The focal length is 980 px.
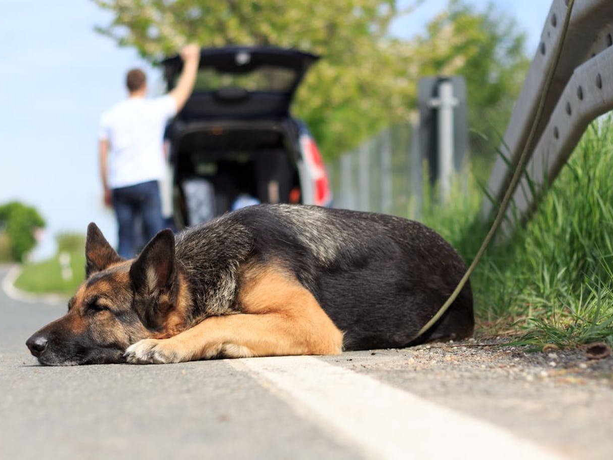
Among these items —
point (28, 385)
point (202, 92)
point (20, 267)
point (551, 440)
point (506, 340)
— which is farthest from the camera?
point (20, 267)

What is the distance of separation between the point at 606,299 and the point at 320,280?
1641 mm

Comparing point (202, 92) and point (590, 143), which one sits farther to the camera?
point (202, 92)

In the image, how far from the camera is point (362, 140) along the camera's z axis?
109 feet

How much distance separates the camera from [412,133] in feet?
60.8

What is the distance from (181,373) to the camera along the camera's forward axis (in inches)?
177

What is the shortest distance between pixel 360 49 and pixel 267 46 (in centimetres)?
1686

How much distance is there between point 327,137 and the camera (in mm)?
29281

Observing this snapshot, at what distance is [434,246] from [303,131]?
17.8 feet

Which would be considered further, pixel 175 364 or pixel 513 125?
pixel 513 125

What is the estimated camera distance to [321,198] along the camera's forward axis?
11.3 m

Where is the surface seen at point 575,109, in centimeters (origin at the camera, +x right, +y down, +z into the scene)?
(162, -72, 589)

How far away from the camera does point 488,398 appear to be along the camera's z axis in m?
3.49

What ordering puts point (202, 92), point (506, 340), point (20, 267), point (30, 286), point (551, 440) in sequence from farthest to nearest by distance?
point (20, 267) > point (30, 286) > point (202, 92) > point (506, 340) > point (551, 440)

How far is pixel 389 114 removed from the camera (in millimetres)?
30858

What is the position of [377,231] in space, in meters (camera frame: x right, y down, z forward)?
(0.43, 0.01, 6.04)

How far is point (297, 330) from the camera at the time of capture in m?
5.12

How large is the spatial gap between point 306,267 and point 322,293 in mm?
171

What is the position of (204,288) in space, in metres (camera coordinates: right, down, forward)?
(-0.55, 0.32, 5.33)

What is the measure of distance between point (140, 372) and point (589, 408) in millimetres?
2230

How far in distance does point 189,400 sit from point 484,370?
4.54ft

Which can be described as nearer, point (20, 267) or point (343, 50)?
point (343, 50)

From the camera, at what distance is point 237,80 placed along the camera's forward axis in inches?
462
